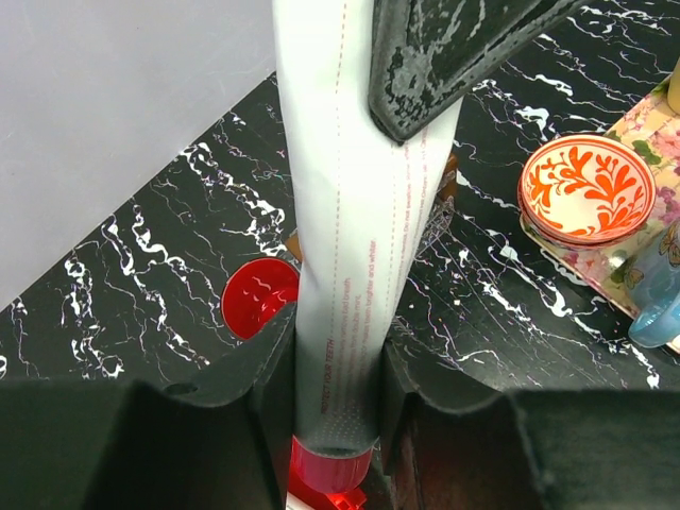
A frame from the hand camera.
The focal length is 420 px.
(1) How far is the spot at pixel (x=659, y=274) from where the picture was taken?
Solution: 13.3 in
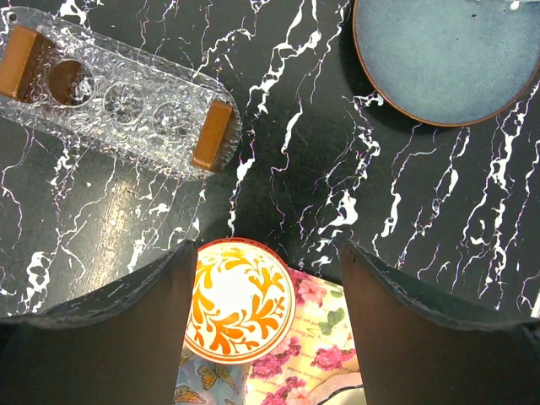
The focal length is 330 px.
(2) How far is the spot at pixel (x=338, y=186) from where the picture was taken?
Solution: 14.7 in
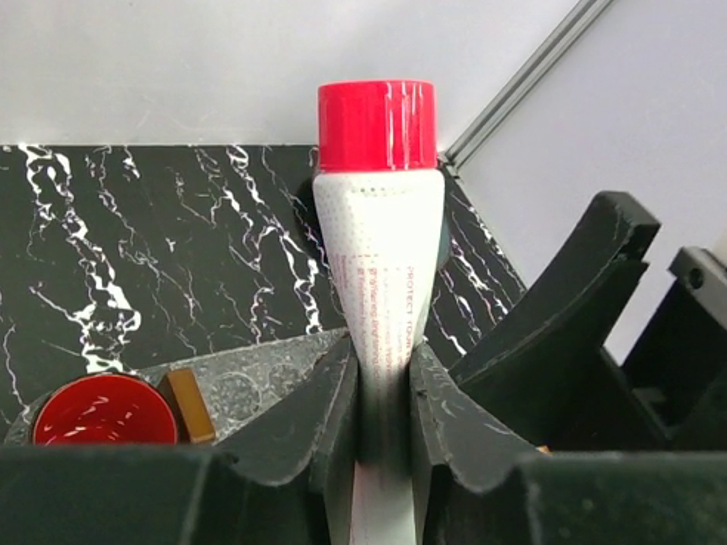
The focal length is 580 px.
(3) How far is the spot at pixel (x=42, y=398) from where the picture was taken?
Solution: 17.6 in
